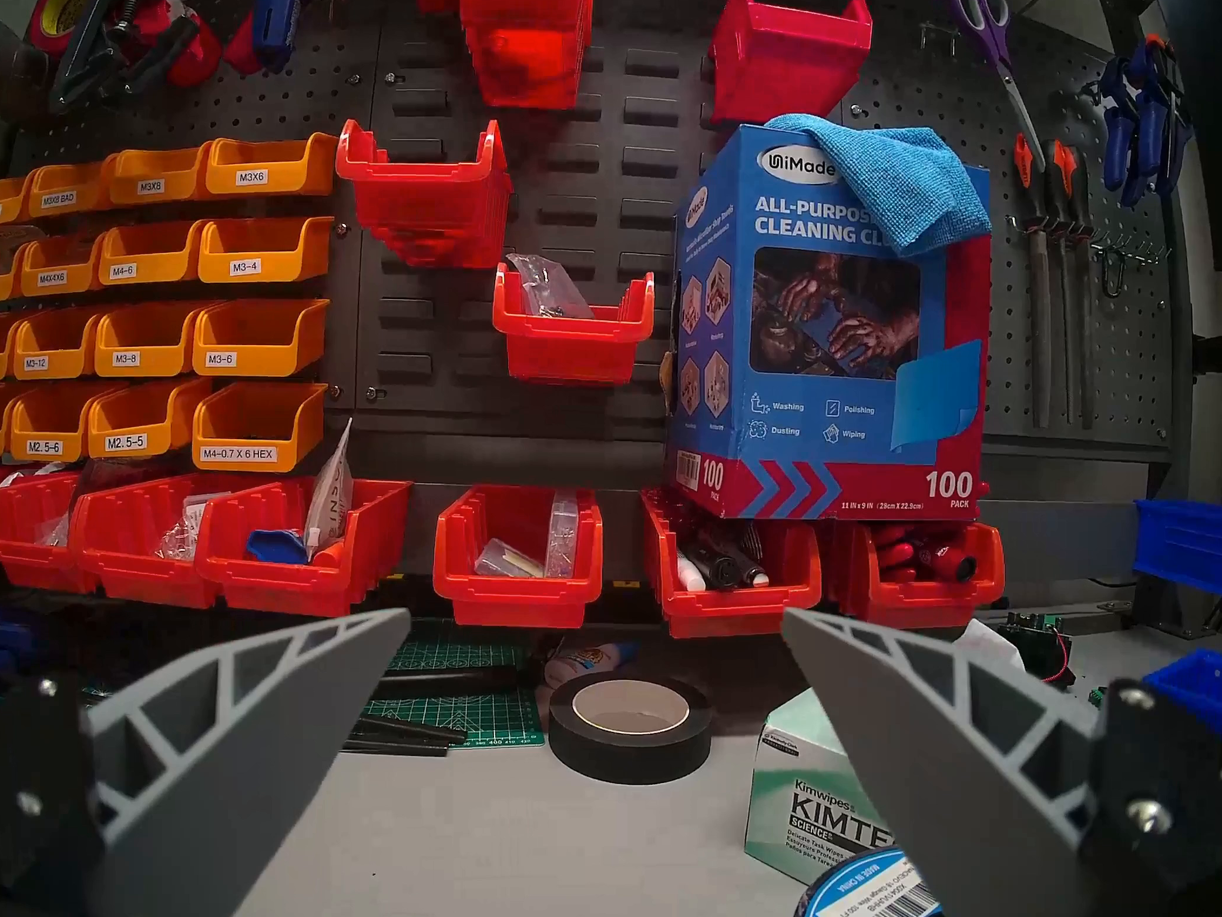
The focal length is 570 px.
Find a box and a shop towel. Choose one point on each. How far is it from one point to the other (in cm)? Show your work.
Box: at (832, 358), depth ~ 33.8 cm
Shop towel: at (905, 176), depth ~ 30.8 cm
Difference across the image ~ 11.0 cm
Depth difference = 33.8 - 30.8 = 3.0 cm
Distance = sqrt(difference across the image**2 + depth difference**2) = sqrt(11.0**2 + 3.0**2) = 11.4 cm
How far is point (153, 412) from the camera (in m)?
0.471
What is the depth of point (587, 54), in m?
0.505
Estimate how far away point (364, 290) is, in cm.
51.2
